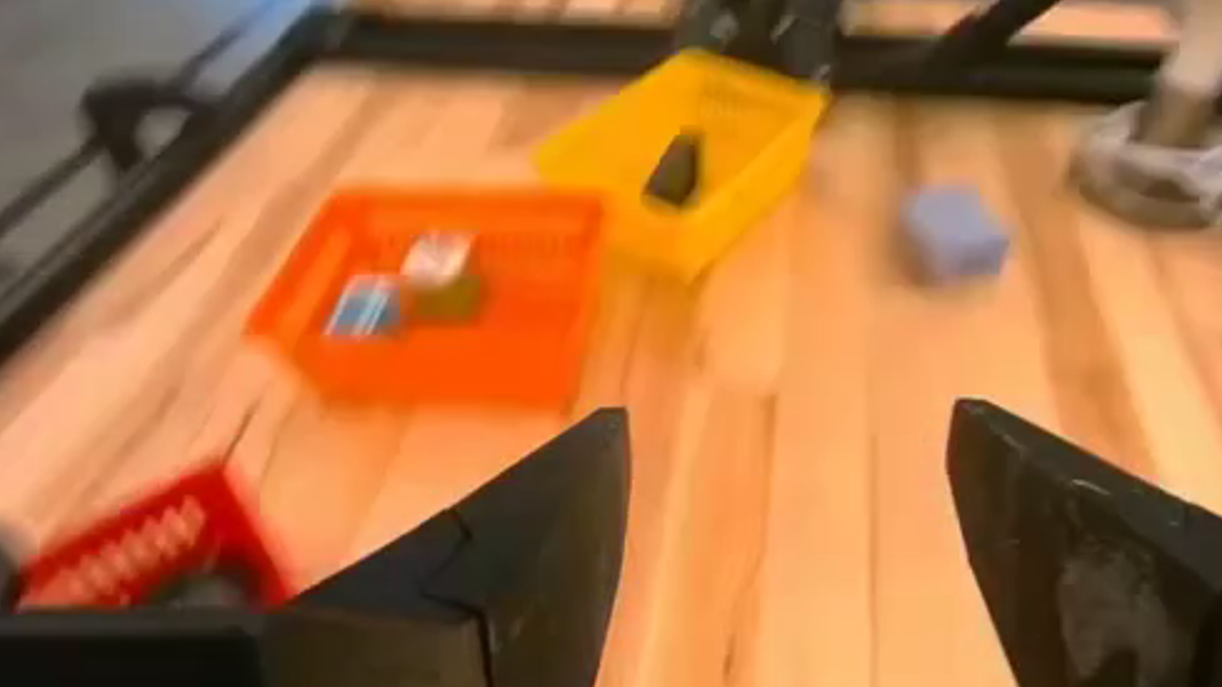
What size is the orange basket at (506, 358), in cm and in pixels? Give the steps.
Real size ~ 15.3 cm
Edge pixels: (269, 290), (594, 301)
Size in pixels = sqrt((594 - 269)**2 + (301 - 290)**2) = 325 px
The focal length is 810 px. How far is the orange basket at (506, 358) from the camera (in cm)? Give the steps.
Depth = focal length * real size / size in pixels = 810 * 15.3 / 325 = 38.1 cm
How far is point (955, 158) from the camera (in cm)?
55.9
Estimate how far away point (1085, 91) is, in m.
0.600
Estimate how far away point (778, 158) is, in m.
0.479
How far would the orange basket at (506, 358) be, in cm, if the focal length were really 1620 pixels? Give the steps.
Depth = focal length * real size / size in pixels = 1620 * 15.3 / 325 = 76.3 cm
